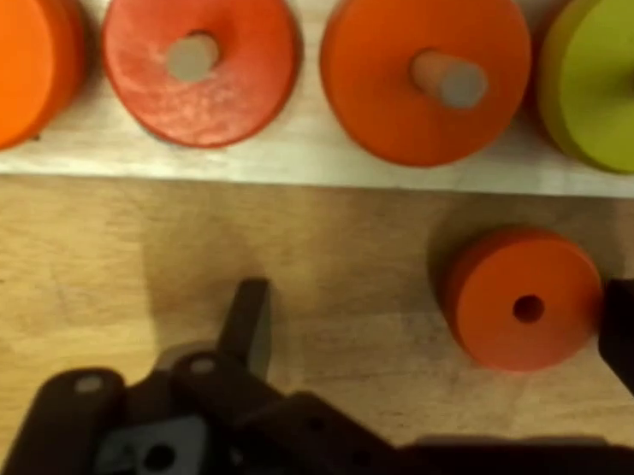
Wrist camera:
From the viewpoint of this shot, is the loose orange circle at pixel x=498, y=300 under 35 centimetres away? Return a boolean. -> True
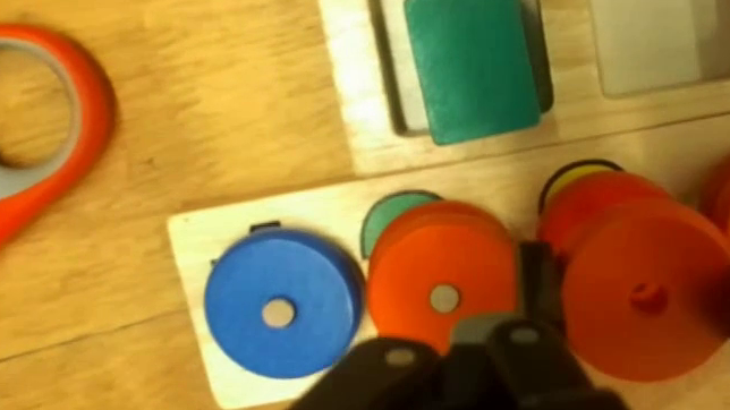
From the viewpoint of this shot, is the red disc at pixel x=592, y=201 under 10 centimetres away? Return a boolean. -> False
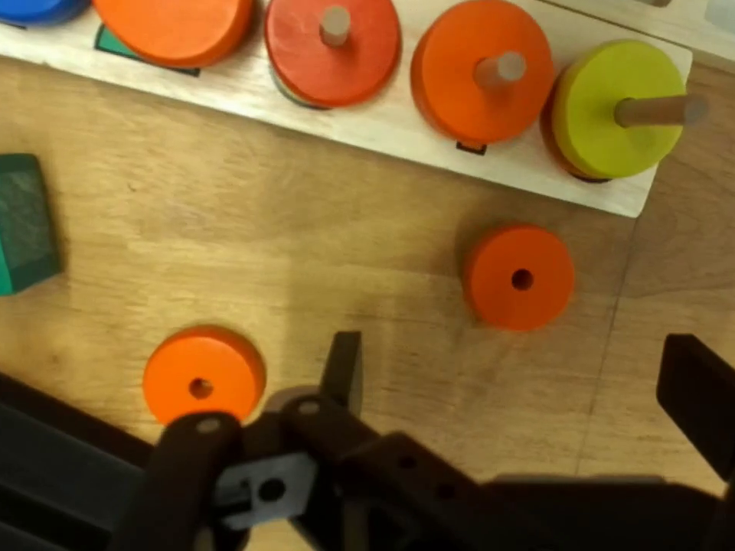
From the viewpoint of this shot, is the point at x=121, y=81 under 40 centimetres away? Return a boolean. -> True
